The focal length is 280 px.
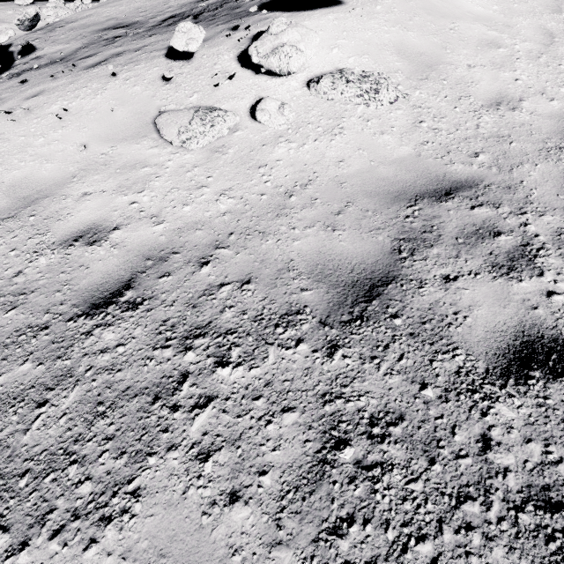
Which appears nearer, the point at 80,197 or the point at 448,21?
the point at 80,197

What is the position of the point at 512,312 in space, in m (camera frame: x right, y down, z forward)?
(1.66, 0.22, 2.04)

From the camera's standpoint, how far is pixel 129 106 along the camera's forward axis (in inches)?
177

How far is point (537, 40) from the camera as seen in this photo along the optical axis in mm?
4793

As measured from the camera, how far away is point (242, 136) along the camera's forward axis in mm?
3887

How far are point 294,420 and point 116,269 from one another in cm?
222

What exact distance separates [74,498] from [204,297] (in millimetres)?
1426

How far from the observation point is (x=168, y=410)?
178 centimetres

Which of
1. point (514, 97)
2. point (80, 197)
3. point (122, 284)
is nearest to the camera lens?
point (122, 284)

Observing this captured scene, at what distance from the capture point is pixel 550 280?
2189 mm

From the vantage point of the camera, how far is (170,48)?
17.9 ft

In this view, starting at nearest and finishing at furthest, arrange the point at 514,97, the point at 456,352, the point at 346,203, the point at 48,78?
the point at 456,352, the point at 346,203, the point at 514,97, the point at 48,78

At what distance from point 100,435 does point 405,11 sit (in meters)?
7.15

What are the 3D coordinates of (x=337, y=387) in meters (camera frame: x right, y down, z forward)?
(0.35, 0.67, 1.79)

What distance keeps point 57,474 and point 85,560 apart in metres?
0.49

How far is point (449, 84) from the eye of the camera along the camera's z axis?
419cm

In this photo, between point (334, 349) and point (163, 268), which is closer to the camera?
point (334, 349)

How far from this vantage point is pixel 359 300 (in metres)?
2.22

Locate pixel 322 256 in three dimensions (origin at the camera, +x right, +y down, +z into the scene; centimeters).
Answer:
(37, -24, 257)

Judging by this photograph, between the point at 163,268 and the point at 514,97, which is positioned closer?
the point at 163,268

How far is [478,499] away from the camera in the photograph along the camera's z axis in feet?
4.53

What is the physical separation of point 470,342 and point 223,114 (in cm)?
388

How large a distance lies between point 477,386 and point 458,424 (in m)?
0.28
